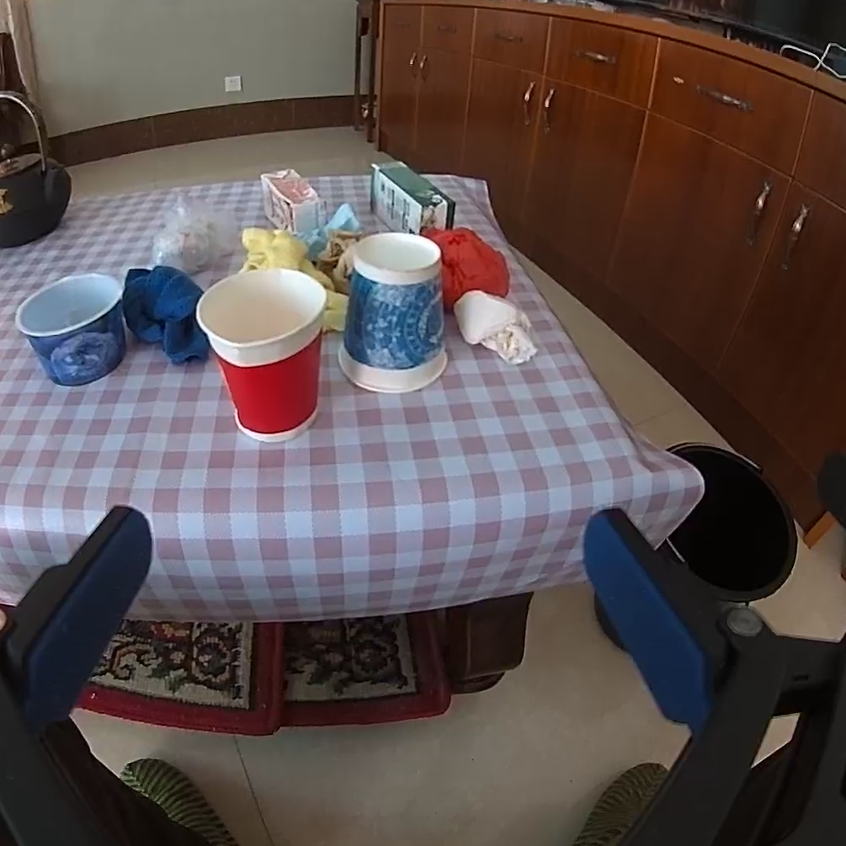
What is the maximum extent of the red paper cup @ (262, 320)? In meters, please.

Around 0.095 meters

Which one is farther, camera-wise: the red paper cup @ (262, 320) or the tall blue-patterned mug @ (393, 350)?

The tall blue-patterned mug

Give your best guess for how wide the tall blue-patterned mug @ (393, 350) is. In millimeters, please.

Around 58 millimeters

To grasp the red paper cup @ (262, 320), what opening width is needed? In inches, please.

Around 2.2 inches

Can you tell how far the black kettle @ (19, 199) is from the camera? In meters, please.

Around 0.478 meters

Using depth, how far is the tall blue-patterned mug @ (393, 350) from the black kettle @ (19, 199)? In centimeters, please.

Around 48.3 centimeters

